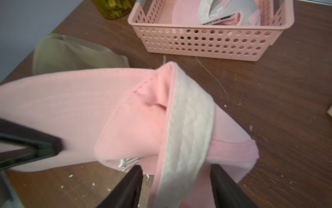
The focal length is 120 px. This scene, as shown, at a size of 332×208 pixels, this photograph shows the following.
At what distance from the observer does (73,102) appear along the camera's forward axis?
90 mm

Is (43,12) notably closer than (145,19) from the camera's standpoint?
No

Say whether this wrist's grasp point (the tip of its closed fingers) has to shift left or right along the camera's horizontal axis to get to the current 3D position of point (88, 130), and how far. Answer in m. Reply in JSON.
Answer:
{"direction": "left", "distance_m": 0.071}

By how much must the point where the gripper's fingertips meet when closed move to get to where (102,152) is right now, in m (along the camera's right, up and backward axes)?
(-0.062, 0.011, -0.007)

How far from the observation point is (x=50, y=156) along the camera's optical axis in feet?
0.319

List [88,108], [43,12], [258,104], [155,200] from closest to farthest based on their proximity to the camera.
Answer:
[155,200] → [88,108] → [258,104] → [43,12]

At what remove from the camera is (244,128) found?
221mm

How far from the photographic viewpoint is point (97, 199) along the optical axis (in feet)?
0.718

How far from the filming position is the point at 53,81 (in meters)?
0.085

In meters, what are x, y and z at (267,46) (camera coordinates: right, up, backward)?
(0.179, 0.102, -0.217)

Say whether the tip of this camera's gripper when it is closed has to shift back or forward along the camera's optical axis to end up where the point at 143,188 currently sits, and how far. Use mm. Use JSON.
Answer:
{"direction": "forward", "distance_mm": 118}

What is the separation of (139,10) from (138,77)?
25.9 centimetres

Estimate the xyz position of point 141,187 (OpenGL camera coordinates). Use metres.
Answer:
(-0.025, -0.062, -0.094)

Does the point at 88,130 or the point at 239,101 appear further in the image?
the point at 239,101

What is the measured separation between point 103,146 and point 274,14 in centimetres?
38.1

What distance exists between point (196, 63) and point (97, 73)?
24.4 centimetres

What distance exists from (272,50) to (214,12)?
0.158m

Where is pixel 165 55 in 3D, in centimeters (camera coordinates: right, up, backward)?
(-1.6, 12.4, -31.2)

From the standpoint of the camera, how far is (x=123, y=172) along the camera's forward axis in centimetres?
22.7

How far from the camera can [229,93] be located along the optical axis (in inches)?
9.81

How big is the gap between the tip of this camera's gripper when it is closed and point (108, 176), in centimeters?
20.3

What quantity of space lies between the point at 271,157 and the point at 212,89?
0.153 m

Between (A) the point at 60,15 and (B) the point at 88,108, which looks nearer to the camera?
(B) the point at 88,108

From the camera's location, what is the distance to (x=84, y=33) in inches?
16.15

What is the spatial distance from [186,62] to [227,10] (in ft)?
0.449

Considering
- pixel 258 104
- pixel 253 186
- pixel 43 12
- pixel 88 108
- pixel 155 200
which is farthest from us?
pixel 43 12

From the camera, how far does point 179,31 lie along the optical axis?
0.234 meters
